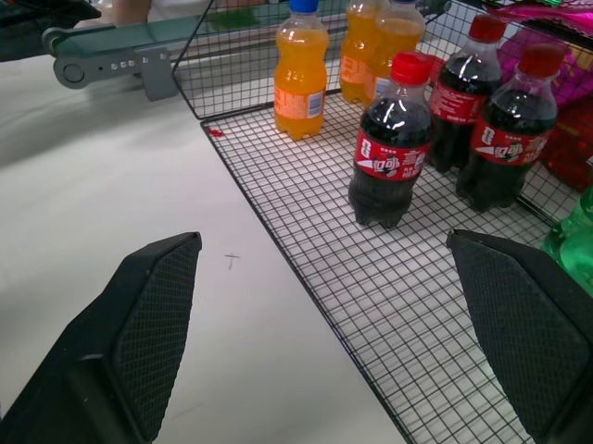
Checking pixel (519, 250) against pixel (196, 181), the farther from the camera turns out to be pixel (196, 181).
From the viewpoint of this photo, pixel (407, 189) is 33 centimetres away.
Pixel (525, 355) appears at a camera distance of 7 centimetres.
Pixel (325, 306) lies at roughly 30 centimetres from the camera.
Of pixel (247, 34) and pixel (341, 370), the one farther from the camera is pixel (247, 34).
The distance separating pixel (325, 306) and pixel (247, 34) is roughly 42 centimetres.
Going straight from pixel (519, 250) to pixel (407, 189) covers 26 centimetres.
